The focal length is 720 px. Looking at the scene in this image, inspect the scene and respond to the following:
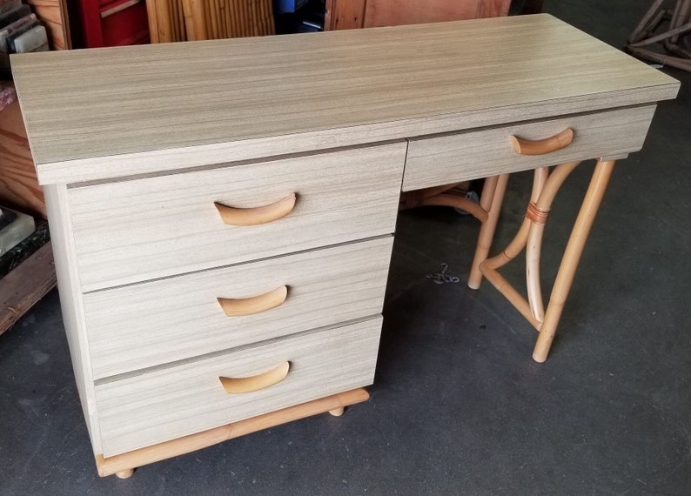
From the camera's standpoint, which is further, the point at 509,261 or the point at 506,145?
the point at 509,261

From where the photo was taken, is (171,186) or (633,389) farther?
(633,389)

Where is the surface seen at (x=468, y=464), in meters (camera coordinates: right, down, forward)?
(0.25, 0.44, 1.48)

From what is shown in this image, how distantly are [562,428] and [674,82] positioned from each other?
29.9 inches

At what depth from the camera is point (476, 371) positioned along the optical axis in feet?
5.63

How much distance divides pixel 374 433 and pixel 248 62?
0.80m

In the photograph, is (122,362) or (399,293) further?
(399,293)

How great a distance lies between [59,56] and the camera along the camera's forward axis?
3.98 feet

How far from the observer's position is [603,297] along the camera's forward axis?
6.55 ft

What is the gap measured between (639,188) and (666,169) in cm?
23

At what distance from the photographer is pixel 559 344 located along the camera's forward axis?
1823 mm

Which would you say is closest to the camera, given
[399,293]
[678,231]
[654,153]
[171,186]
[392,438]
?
[171,186]

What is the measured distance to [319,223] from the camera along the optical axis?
1.18 meters

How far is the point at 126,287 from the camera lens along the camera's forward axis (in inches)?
42.7

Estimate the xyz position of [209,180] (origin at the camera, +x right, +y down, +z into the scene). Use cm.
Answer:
(-20, -10, 103)

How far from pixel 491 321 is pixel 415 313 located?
199mm

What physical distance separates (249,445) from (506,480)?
1.72 feet

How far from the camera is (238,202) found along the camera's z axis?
1080mm

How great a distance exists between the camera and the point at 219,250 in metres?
1.12

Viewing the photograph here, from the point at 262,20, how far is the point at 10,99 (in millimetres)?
818

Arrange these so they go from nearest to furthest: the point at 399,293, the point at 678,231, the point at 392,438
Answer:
the point at 392,438 → the point at 399,293 → the point at 678,231

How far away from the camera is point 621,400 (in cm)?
168

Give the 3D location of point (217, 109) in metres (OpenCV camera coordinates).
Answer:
(-0.19, -0.21, 1.09)
